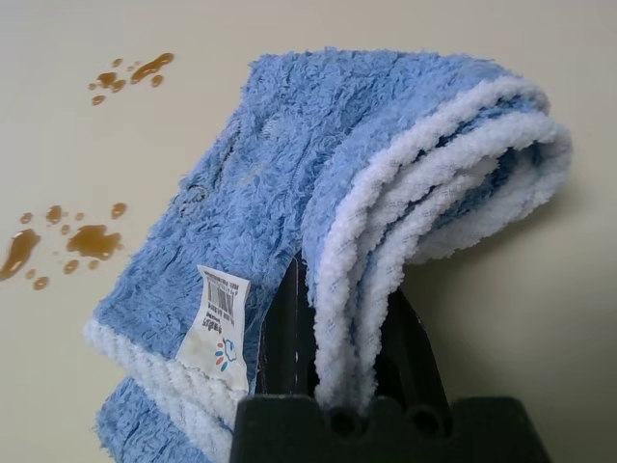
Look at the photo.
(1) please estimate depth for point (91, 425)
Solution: 5.8 in
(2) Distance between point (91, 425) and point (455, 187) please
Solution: 6.3 in
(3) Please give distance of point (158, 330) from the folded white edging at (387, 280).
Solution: 3.2 in
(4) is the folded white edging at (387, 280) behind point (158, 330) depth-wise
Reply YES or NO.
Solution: NO
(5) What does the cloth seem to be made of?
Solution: Soft, fluffy fabric
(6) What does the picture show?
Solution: A black gripper holds part of a folded, fluffy cloth with a tag on a pale surface, with brown liquid spilled nearby.
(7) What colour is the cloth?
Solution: The cloth is blue with white edges.
